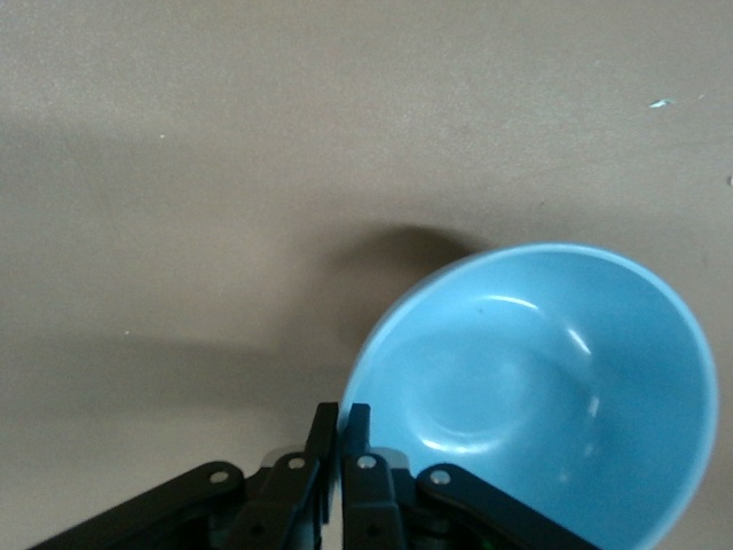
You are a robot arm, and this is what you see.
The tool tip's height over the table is 0.037 m.
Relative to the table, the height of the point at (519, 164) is 0.000 m.
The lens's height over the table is 0.182 m.
